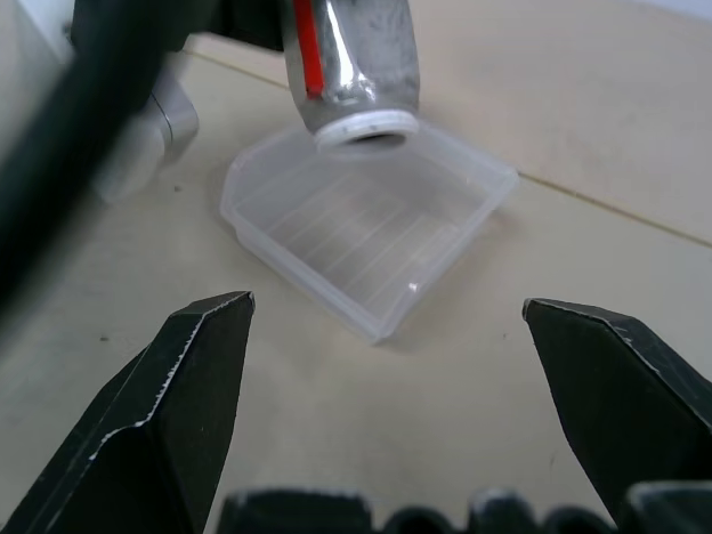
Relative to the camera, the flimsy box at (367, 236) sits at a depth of 23.7 centimetres.
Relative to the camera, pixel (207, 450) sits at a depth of 7.1 centimetres.
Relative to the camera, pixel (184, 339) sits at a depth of 7.0 centimetres.
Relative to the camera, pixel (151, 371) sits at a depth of 6.4 centimetres.
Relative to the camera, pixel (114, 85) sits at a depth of 11.8 centimetres.
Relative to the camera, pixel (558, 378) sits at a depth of 9.0 centimetres.
